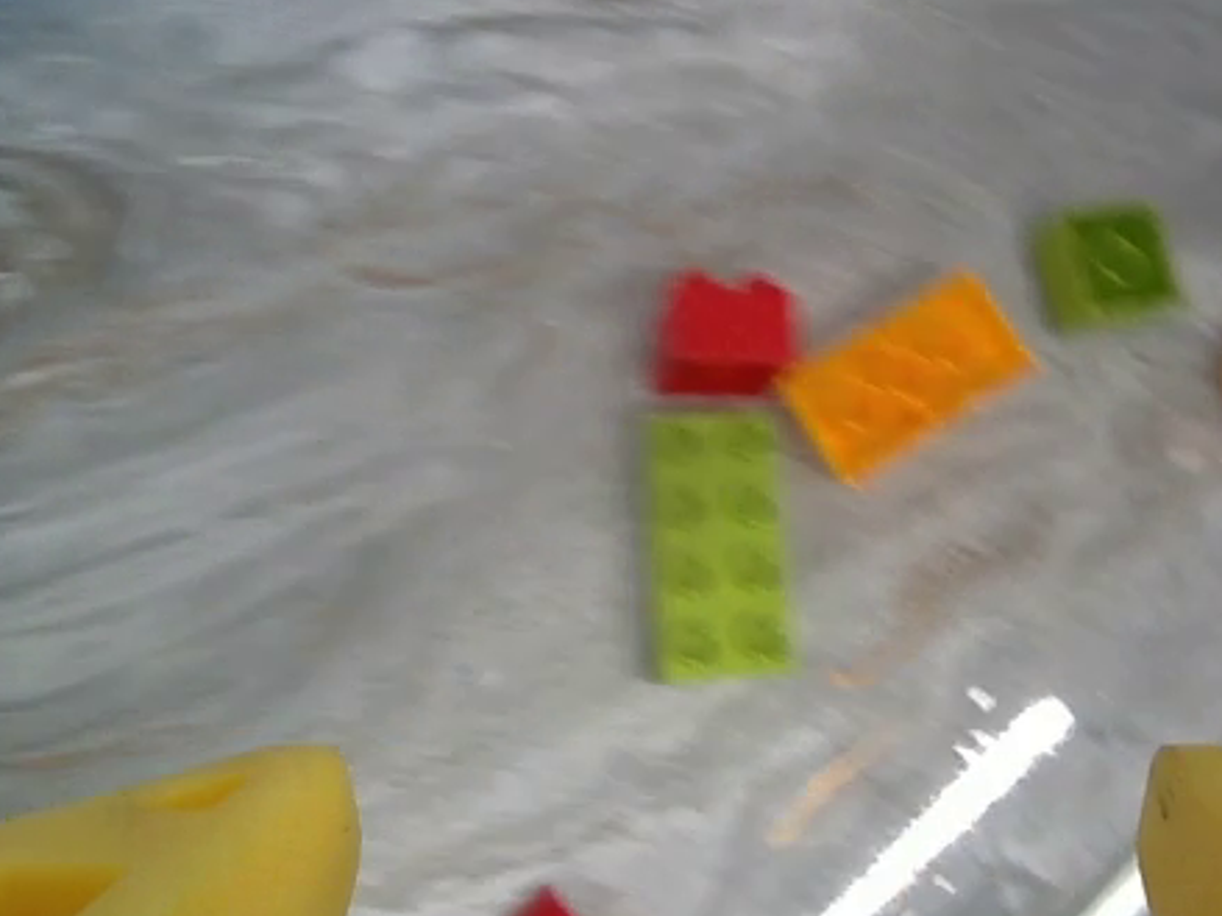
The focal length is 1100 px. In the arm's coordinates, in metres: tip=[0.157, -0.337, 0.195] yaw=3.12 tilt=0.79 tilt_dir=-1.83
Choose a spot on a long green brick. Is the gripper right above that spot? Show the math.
Long green brick: at (719, 544)
Going straight down, the gripper lands at: (566, 775)
Gap right in the picture ≈ 0.032 m
Gap up in the picture ≈ 0.053 m
Picture right, in the arm's axes = (cos(yaw), sin(yaw)) = (cos(3.12), sin(3.12)) = (-1.000, 0.022)
Picture up, in the arm's axes = (-sin(yaw), cos(yaw)) = (-0.022, -1.000)
Move = gap right * picture right + gap up * picture up = 0.032 * (-1.000, 0.022) + 0.053 * (-0.022, -1.000) = (-0.033, -0.052) m
Target = tip + move = (0.157, -0.337) + (-0.033, -0.052) = (0.124, -0.389) m
Distance to move = sqrt((-0.033)^2 + (-0.052)^2) = 0.062 m
Lined up (within 0.02 m)? 0.062 >= 0.02, so no
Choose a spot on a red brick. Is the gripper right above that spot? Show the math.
Red brick: at (725, 329)
Going straight down, the gripper lands at: (566, 775)
Gap right in the picture ≈ 0.030 m
Gap up in the picture ≈ 0.102 m
Picture right, in the arm's axes = (cos(yaw), sin(yaw)) = (cos(3.12), sin(3.12)) = (-1.000, 0.022)
Picture up, in the arm's axes = (-sin(yaw), cos(yaw)) = (-0.022, -1.000)
Move = gap right * picture right + gap up * picture up = 0.030 * (-1.000, 0.022) + 0.102 * (-0.022, -1.000) = (-0.032, -0.101) m
Target = tip + move = (0.157, -0.337) + (-0.032, -0.101) = (0.125, -0.438) m
Distance to move = sqrt((-0.032)^2 + (-0.101)^2) = 0.106 m
Lined up (within 0.02 m)? 0.106 >= 0.02, so no
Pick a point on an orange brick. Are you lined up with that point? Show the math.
Orange brick: at (903, 374)
Going straight down, the gripper lands at: (566, 775)
Gap right in the picture ≈ 0.079 m
Gap up in the picture ≈ 0.099 m
Picture right, in the arm's axes = (cos(yaw), sin(yaw)) = (cos(3.12), sin(3.12)) = (-1.000, 0.022)
Picture up, in the arm's axes = (-sin(yaw), cos(yaw)) = (-0.022, -1.000)
Move = gap right * picture right + gap up * picture up = 0.079 * (-1.000, 0.022) + 0.099 * (-0.022, -1.000) = (-0.081, -0.097) m
Target = tip + move = (0.157, -0.337) + (-0.081, -0.097) = (0.076, -0.434) m
Distance to move = sqrt((-0.081)^2 + (-0.097)^2) = 0.126 m
Lined up (within 0.02 m)? 0.126 >= 0.02, so no
